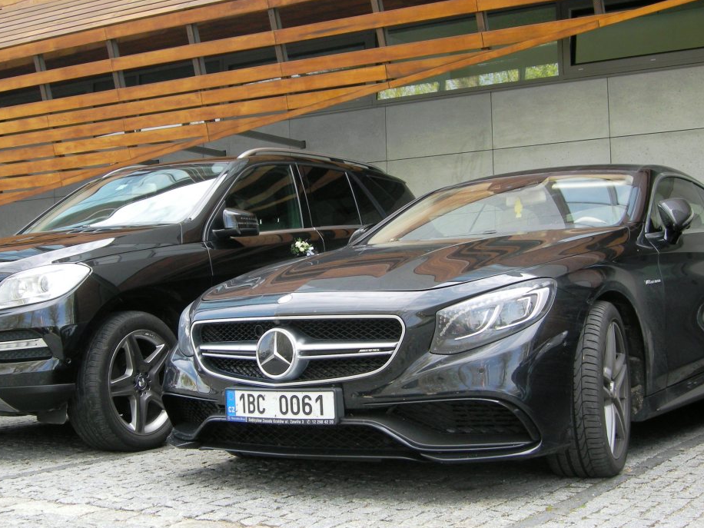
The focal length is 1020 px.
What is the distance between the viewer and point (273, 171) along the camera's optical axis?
7.20 m

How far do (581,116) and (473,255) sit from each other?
21.9 ft

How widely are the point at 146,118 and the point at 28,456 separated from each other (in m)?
6.12

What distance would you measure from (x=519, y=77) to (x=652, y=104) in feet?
4.84

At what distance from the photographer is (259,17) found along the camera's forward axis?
37.8 feet

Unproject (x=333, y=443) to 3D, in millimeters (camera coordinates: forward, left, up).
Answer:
(4354, 81, -770)

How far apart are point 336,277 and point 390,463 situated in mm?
1004

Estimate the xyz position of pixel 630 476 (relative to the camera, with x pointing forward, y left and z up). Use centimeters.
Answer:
(461, -125, -96)

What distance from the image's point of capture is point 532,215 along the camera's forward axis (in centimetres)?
540

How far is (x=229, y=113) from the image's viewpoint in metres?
10.7

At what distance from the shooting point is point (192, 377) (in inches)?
187

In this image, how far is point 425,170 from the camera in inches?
463

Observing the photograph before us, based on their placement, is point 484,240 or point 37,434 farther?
point 37,434

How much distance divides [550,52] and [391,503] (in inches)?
306

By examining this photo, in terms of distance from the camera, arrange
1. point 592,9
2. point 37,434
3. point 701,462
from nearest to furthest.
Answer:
point 701,462 < point 37,434 < point 592,9

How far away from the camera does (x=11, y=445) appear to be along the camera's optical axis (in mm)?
6437

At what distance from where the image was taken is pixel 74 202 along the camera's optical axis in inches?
285

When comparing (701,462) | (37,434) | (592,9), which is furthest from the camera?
(592,9)

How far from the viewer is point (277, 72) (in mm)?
10607

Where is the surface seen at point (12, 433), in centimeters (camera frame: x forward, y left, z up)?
(693, 233, -117)

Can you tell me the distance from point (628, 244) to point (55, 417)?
3.20 meters

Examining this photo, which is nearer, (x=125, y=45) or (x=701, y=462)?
(x=701, y=462)
